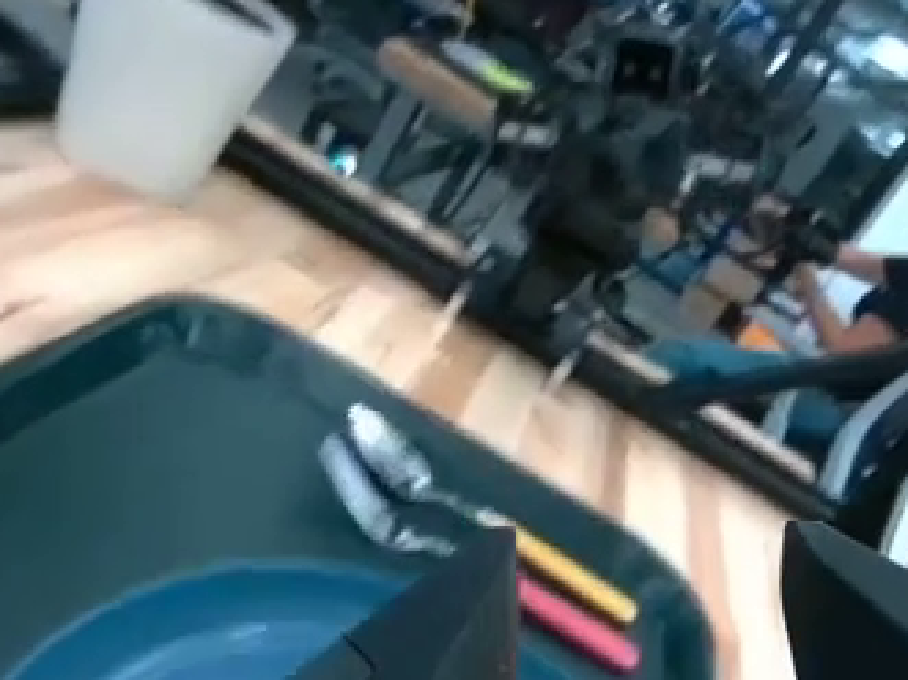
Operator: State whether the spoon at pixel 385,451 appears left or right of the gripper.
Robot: The answer is left.
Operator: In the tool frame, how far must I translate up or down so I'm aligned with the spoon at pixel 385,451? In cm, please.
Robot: It's 13.2 centimeters down.
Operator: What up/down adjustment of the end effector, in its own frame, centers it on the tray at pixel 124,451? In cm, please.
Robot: Move 9.4 centimeters down.
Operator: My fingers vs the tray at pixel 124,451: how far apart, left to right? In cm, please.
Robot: Something like 20.6 centimeters to the left.
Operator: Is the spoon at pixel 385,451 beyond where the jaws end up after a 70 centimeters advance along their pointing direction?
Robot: No.
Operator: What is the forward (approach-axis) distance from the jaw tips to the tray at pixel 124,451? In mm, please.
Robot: Close to 262 millimeters.
